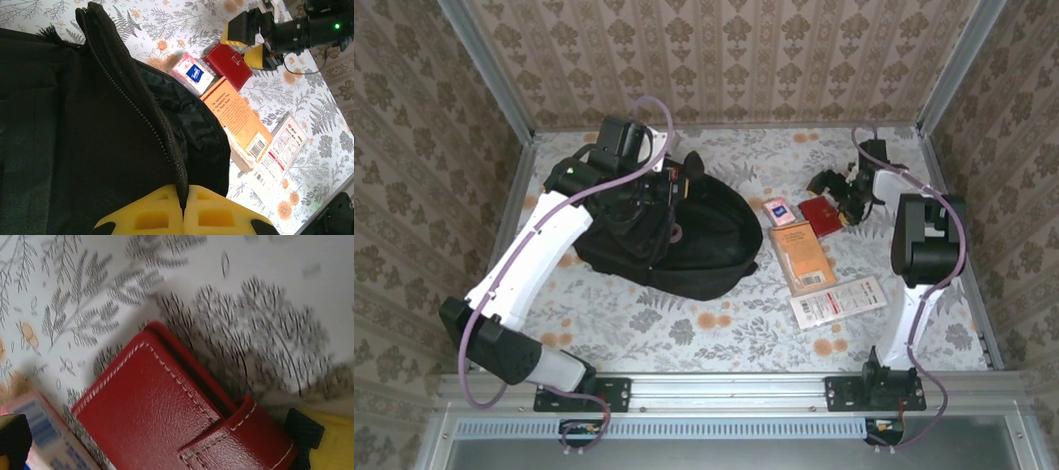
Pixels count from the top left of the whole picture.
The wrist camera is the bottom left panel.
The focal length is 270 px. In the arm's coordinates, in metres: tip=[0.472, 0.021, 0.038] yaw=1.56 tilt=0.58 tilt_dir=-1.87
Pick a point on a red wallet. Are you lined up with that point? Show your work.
Red wallet: at (159, 419)
Spot straight below the gripper: (166, 416)
Error right in the picture ≈ -0.003 m
Error up in the picture ≈ -0.002 m
Picture right, in the arm's axes = (cos(yaw), sin(yaw)) = (cos(1.56), sin(1.56)) = (0.011, 1.000)
Picture up, in the arm's axes = (-sin(yaw), cos(yaw)) = (-1.000, 0.011)
Move = error right × picture right + error up × picture up = -0.003 × (0.011, 1.000) + (-0.002) × (-1.000, 0.011) = (0.002, -0.003) m
Target = tip + move = (0.472, 0.021) + (0.002, -0.003) = (0.474, 0.018) m
Distance to move = √(0.002² + (-0.003)²) = 0.004 m
Lined up (within 0.02 m)? 0.004 < 0.02, so yes
